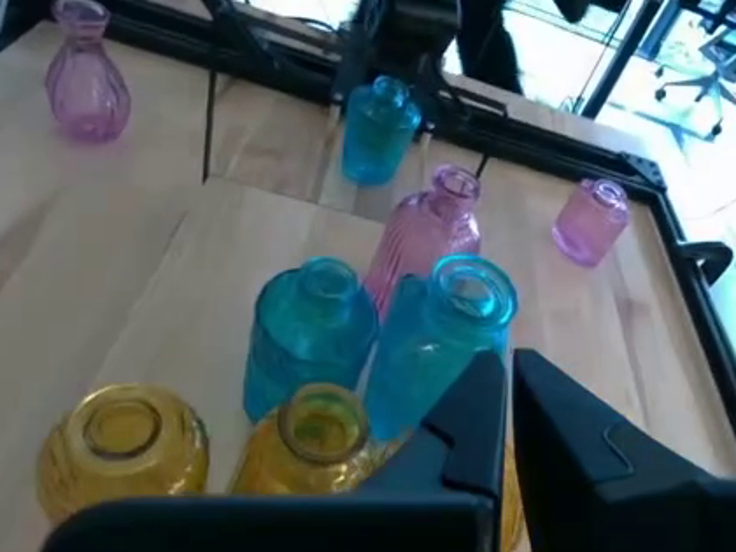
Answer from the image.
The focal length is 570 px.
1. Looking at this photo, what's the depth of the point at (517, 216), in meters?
Looks like 0.617 m.
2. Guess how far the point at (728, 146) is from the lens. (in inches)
Roughly 123.5 in.
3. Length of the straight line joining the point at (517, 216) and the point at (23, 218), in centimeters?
It comes to 44.6 cm.
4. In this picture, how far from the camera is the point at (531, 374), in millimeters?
About 89 mm from the camera.
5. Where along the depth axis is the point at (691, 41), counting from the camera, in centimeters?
The camera is 330.6 cm from the point at (691, 41).
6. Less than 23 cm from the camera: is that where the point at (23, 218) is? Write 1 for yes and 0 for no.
0
